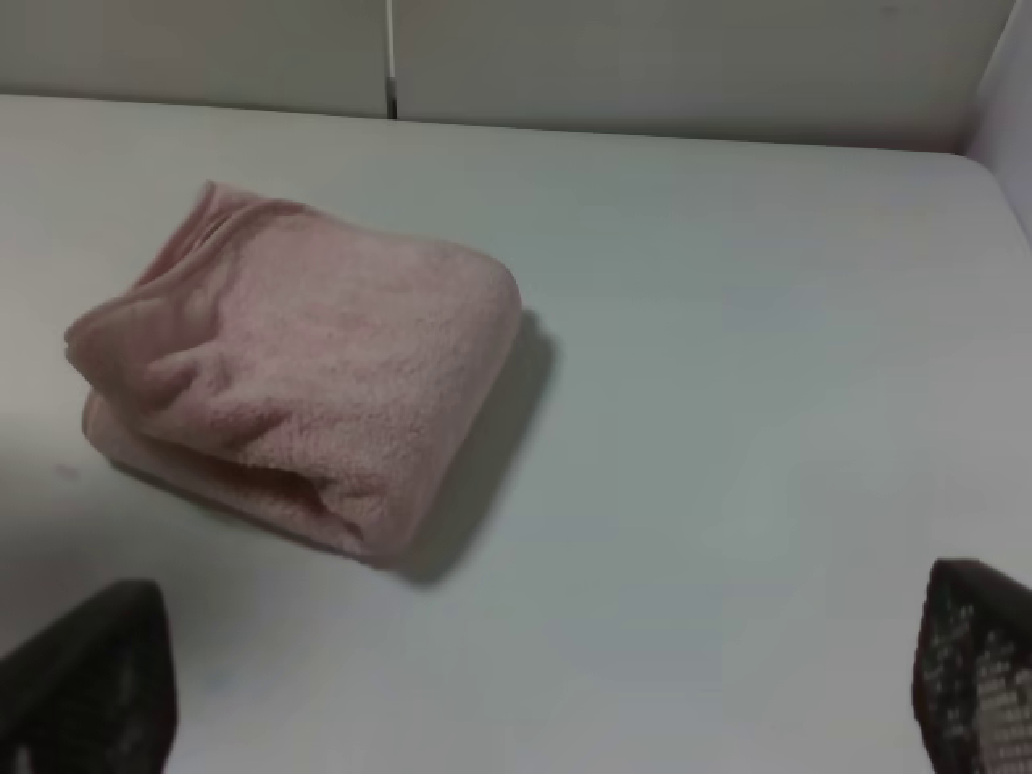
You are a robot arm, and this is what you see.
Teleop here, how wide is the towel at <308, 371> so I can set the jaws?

Approximately 0.161 m

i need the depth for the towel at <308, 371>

Approximately 0.434 m

